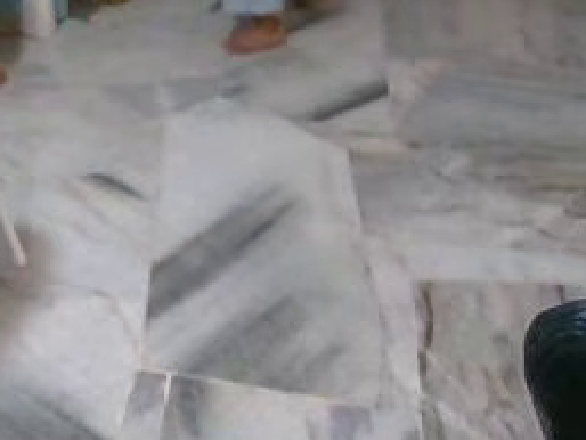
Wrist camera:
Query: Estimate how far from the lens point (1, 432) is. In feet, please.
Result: 3.5 ft
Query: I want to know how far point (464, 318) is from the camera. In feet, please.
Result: 4.3 ft
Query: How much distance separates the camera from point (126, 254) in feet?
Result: 4.4 ft
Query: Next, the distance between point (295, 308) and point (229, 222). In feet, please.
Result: 0.7 ft
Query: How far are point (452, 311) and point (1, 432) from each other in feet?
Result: 2.1 ft
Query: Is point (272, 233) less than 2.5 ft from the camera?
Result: nope
